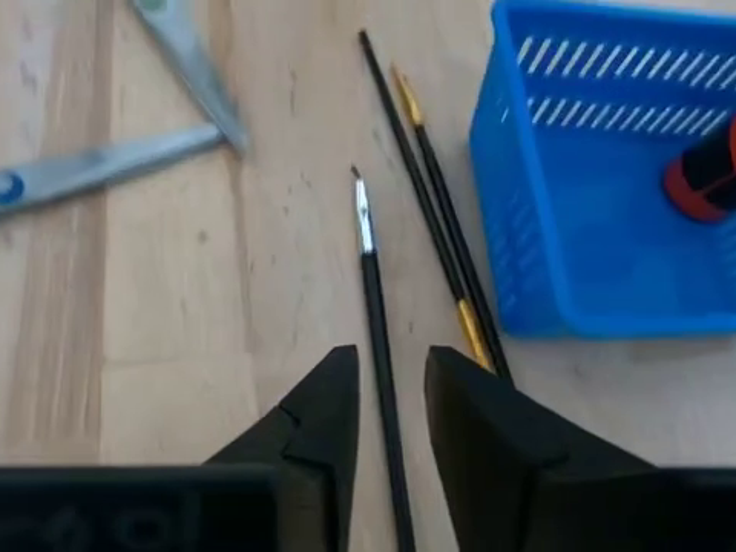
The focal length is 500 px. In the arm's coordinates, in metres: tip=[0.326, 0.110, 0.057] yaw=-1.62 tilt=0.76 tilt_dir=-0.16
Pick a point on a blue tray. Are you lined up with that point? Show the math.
Blue tray: at (612, 83)
Going straight down, the gripper lands at: (355, 402)
Gap right in the image ≈ 0.096 m
Gap up in the image ≈ 0.116 m
Image right, in the arm's axes = (cos(yaw), sin(yaw)) = (cos(-1.62), sin(-1.62)) = (-0.049, -0.999)
Image up, in the arm's axes = (-sin(yaw), cos(yaw)) = (0.999, -0.049)
Move = gap right × image right + gap up × image up = 0.096 × (-0.049, -0.999) + 0.116 × (0.999, -0.049) = (0.111, -0.102) m
Target = tip + move = (0.326, 0.110) + (0.111, -0.102) = (0.437, 0.008) m
Distance to move = √(0.111² + (-0.102)²) = 0.151 m
Lined up (within 0.02 m)? 0.151 ≥ 0.02, so no
